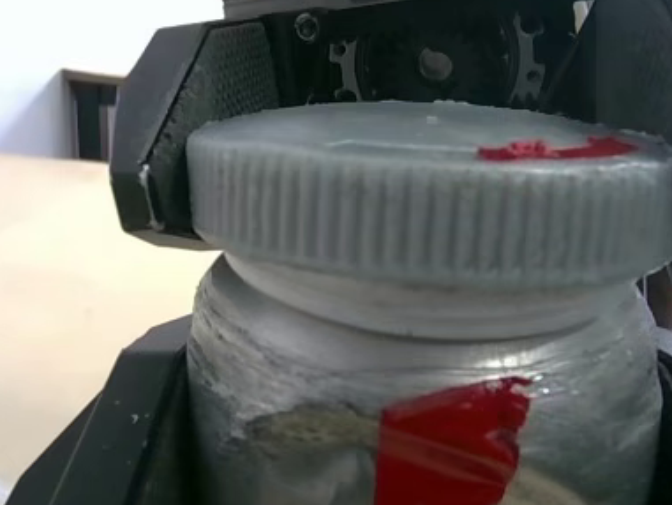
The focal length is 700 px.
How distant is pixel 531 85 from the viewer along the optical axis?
0.125 meters

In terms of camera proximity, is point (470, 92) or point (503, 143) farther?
point (470, 92)

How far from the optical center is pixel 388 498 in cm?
6.2

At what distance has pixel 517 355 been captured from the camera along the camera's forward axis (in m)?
0.061

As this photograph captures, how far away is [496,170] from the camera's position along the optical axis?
55 millimetres

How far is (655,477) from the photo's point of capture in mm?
72

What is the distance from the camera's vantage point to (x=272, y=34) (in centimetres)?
12.5

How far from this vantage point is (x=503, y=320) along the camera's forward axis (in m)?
0.060

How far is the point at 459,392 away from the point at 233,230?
2.5 centimetres

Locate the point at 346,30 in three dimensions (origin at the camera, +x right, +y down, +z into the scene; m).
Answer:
(0.002, -0.039, 0.124)

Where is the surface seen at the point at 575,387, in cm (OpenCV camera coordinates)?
(2.2, 1.2, 6.2)

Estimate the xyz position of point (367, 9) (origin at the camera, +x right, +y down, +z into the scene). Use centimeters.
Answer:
(0.5, -4.1, 12.1)

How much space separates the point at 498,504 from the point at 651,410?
20mm

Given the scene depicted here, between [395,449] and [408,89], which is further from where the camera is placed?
[408,89]

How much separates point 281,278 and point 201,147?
0.015m

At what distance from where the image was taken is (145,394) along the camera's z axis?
7.2 cm

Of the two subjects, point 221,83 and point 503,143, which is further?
point 221,83

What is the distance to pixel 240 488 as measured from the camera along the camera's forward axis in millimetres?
68

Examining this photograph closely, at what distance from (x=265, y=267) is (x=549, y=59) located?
8.1cm

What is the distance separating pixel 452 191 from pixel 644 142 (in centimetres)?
2.7

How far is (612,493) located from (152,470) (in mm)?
44
